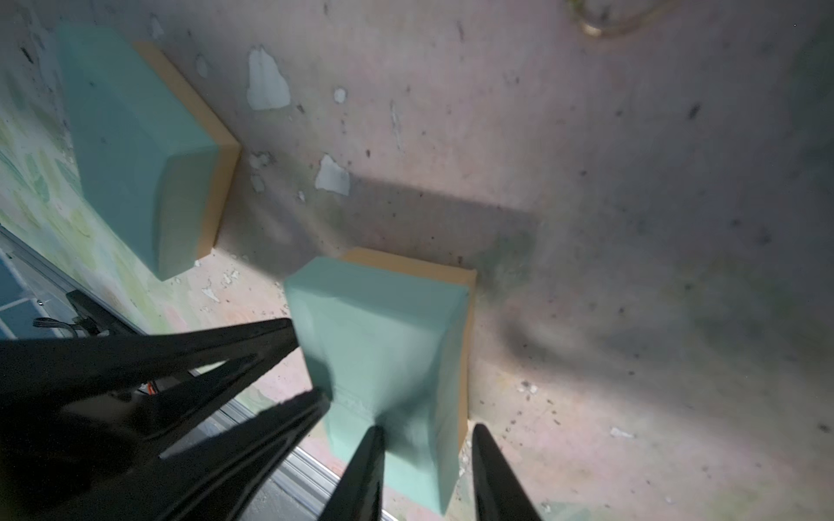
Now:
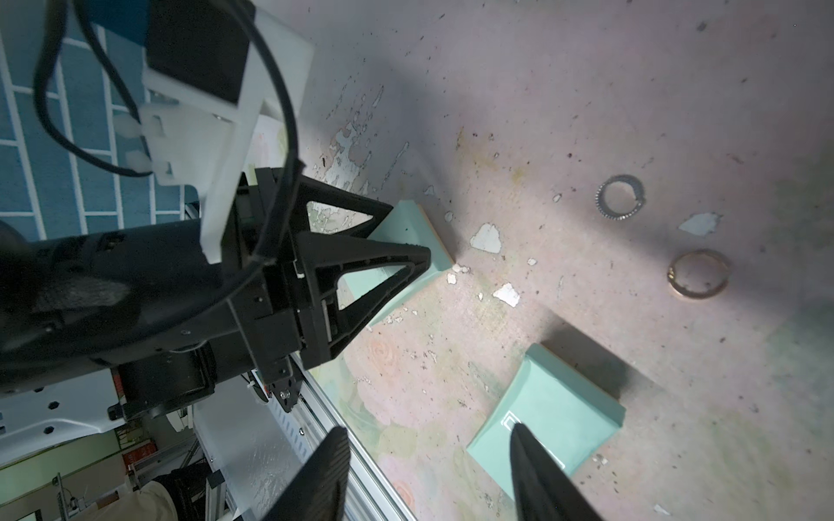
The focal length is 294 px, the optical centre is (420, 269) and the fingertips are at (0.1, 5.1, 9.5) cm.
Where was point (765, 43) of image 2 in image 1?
out of view
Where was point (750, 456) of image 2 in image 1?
[753, 328]
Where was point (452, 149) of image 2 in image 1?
out of view
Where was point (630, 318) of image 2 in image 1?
[518, 138]
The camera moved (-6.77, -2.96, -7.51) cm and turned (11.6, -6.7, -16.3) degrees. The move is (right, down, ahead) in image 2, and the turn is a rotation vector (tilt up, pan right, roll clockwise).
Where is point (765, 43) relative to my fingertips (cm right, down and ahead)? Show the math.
Same point in image 1: out of view, so can't triangulate
Depth: about 11.1 cm
Right of the camera: about 13.0 cm
Down from the camera: about -8.0 cm
Offset = (right, down, depth) - fingertips = (13.0, -8.0, 11.1) - (0.1, 5.1, 9.5) = (12.9, -13.1, 1.6) cm
Between the fingers? no
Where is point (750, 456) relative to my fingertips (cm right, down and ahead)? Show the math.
Same point in image 1: (753, 328)
Lens distortion: small
With the camera's turn undone = (753, 328) rotated by (-11.6, 6.7, 16.3) degrees = (840, 536)
Disparity in x = 840 - 750 = 90 px
Pixels from centre = 840 - 420 = 420 px
Depth = (focal length * move right - pixels from centre * move ahead) / disparity = (294 * (-6.77) - 420 * (-7.51)) / 90 = (-1990.38 - (-3154.2)) / 90 = 1163.82 / 90 = 12.9 cm
Right of the camera: about 14.6 cm
Down from the camera: about 7.7 cm
Offset = (right, down, depth) - fingertips = (14.6, 7.7, 12.9) - (0.1, 5.1, 9.5) = (14.5, 2.6, 3.4) cm
Between the fingers? no
